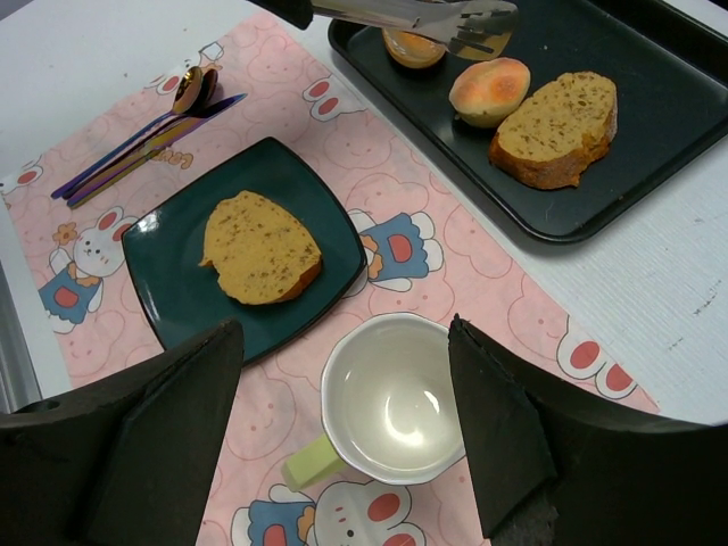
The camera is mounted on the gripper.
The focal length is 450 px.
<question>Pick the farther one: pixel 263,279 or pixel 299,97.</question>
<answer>Pixel 299,97</answer>
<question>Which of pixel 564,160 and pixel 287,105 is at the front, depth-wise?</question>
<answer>Pixel 564,160</answer>
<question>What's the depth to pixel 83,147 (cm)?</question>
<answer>49.0 cm</answer>
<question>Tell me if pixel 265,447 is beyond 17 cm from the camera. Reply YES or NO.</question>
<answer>YES</answer>
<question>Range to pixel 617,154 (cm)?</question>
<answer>36.4 cm</answer>
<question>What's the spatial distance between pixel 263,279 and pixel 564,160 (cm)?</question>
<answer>25.4 cm</answer>
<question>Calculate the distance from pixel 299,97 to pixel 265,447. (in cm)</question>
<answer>33.5 cm</answer>
